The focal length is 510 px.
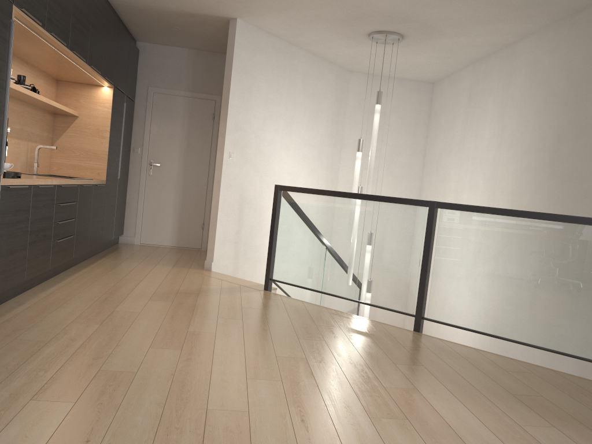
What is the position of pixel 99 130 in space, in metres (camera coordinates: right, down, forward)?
(-2.17, -1.01, 5.67)

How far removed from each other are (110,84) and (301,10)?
2.20 m

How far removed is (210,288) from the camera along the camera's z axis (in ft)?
15.3

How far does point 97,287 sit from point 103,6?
272 cm

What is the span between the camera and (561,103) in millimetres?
4371

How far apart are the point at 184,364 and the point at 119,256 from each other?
138 inches

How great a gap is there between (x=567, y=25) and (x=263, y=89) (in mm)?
3066

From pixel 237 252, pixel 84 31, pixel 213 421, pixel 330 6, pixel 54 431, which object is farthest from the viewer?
pixel 237 252

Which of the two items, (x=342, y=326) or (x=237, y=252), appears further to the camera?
(x=237, y=252)

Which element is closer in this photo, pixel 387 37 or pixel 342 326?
pixel 342 326

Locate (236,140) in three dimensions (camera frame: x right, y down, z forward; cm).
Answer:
(-65, -89, 560)

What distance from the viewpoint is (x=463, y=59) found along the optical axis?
602cm

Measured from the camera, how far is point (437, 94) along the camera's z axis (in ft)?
23.4

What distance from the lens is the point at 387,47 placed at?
5.84m

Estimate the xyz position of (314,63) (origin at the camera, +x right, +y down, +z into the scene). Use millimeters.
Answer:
(231, -2017, 6515)

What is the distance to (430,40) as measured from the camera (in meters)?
5.43

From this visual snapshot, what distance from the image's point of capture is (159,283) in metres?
4.63

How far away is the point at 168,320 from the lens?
3.48 meters

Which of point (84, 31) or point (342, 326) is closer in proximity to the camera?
point (342, 326)

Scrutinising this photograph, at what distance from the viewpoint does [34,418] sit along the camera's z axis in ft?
6.42

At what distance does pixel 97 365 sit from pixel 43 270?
1.80 m

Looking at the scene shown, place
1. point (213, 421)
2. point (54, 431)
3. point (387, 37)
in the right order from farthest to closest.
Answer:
point (387, 37)
point (213, 421)
point (54, 431)

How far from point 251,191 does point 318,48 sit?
194 cm
